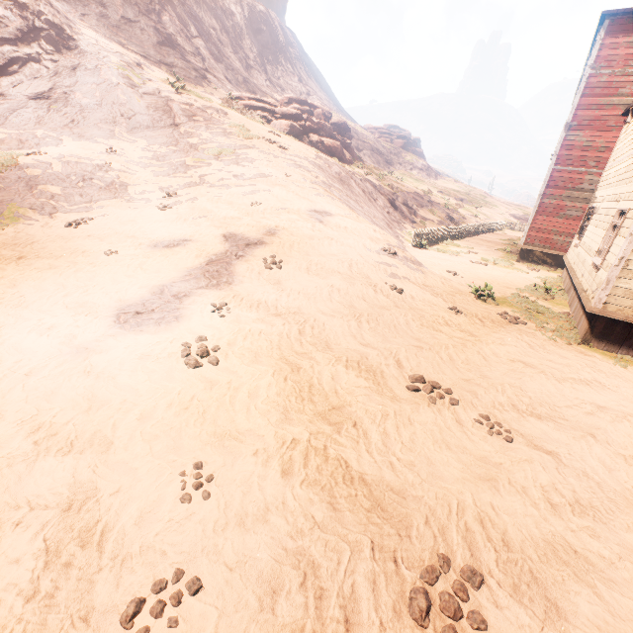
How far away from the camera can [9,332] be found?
5336 millimetres

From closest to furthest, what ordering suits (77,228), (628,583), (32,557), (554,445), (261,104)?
(32,557) → (628,583) → (554,445) → (77,228) → (261,104)

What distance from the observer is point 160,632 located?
224 cm

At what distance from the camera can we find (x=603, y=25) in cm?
1397

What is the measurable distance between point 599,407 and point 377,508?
16.6ft

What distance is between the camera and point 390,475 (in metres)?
3.70

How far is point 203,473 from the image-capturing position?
342 cm

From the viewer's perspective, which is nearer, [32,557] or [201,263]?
[32,557]

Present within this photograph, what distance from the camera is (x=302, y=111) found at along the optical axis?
32.6 metres

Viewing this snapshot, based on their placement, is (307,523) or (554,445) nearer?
(307,523)

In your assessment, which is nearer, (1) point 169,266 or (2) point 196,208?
(1) point 169,266

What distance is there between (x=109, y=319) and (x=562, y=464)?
7.73 m

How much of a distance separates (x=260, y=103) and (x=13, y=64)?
53.2ft

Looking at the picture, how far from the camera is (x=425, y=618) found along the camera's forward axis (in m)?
2.50

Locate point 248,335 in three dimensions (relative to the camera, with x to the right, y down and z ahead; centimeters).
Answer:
(-129, 37, 602)

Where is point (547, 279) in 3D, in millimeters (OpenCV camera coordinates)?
(10894, -1750, 14930)

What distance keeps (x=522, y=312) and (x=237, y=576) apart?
34.7ft

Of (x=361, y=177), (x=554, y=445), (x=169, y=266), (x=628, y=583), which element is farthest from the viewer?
(x=361, y=177)

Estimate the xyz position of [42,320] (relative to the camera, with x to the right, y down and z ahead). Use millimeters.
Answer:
(-5024, 81, 5793)

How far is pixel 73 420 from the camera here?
3.86m

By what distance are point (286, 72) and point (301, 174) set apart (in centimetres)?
5679

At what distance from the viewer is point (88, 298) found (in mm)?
6680

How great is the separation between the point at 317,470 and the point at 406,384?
94.5 inches
